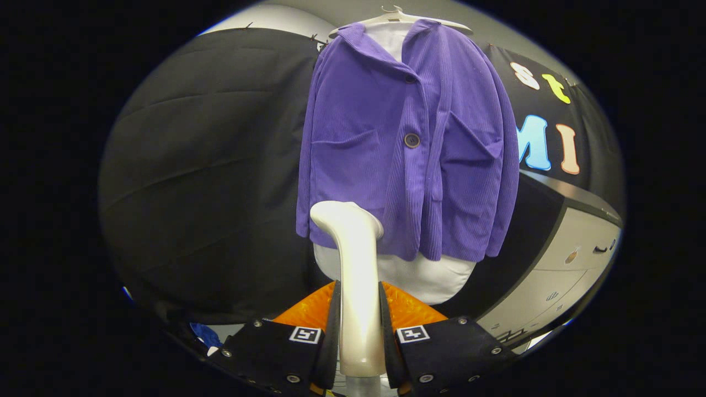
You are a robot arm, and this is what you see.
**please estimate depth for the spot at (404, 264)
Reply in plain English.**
The spot at (404, 264) sits 10.8 in from the camera.

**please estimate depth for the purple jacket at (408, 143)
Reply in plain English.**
The purple jacket at (408, 143) sits 8.8 in from the camera.

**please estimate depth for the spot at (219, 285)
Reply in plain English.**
The spot at (219, 285) sits 26.2 in from the camera.

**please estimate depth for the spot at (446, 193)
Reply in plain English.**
The spot at (446, 193) sits 9.1 in from the camera.

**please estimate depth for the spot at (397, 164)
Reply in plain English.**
The spot at (397, 164) sits 9.6 in from the camera.

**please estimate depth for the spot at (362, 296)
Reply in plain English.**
The spot at (362, 296) sits 4.5 in from the camera.

